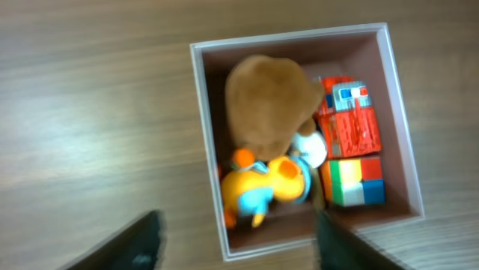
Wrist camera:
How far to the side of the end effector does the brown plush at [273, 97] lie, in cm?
right 3.2 centimeters
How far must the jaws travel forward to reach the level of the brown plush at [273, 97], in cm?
about 14.9 centimeters
